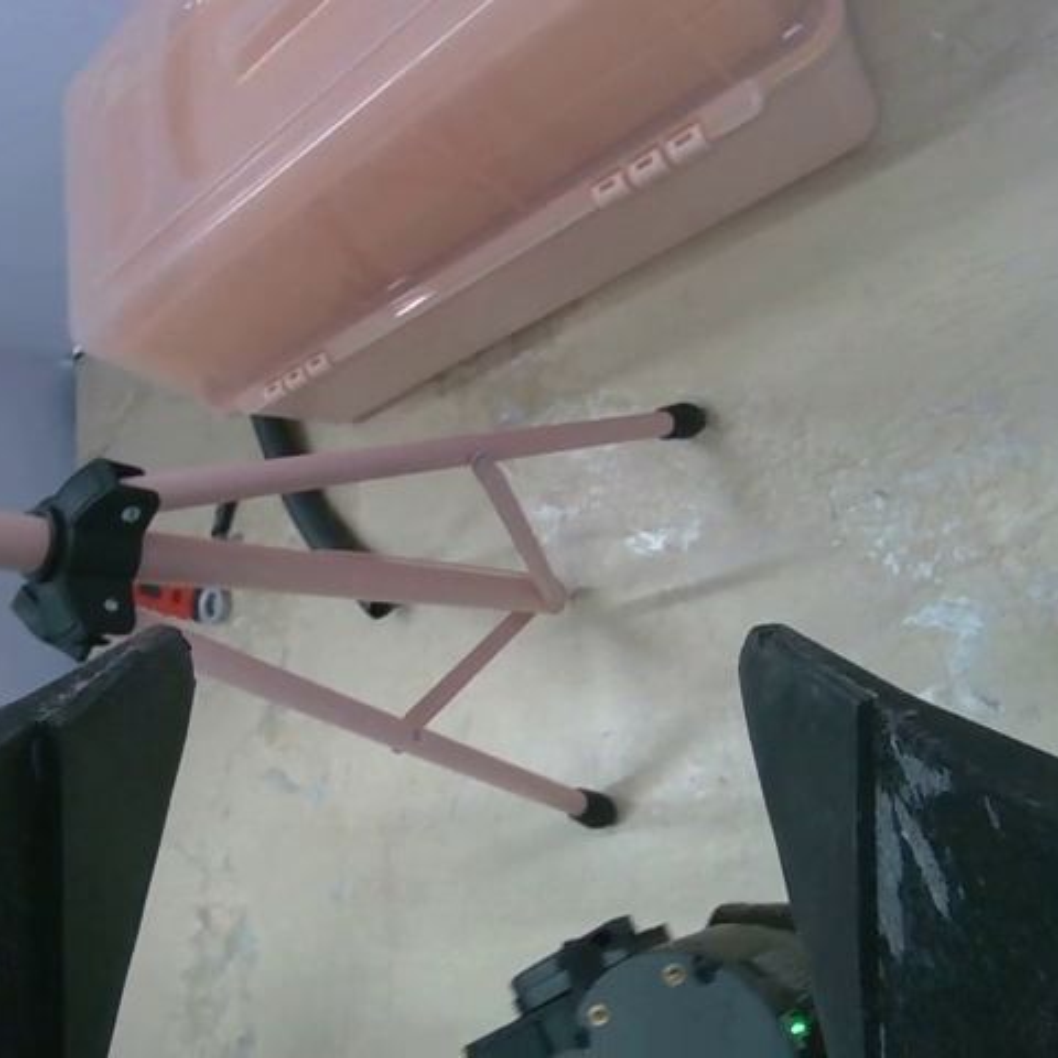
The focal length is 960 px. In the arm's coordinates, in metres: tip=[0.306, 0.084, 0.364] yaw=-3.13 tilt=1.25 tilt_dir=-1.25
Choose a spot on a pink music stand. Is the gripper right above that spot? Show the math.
Pink music stand: at (340, 563)
Going straight down, the gripper lands at: (1029, 721)
Gap right in the picture ≈ -0.225 m
Gap up in the picture ≈ 0.071 m
Picture right, in the arm's axes = (cos(yaw), sin(yaw)) = (cos(-3.13), sin(-3.13)) = (-1.000, -0.012)
Picture up, in the arm's axes = (-sin(yaw), cos(yaw)) = (0.012, -1.000)
Move = gap right · picture right + gap up · picture up = -0.225 · (-1.000, -0.012) + 0.071 · (0.012, -1.000) = (0.226, -0.068) m
New position = tip + move = (0.306, 0.084) + (0.226, -0.068) = (0.532, 0.016) m
Length of the move = √(0.226² + (-0.068)²) = 0.236 m
Lined up (within 0.02 m)? 0.236 ≥ 0.02, so no
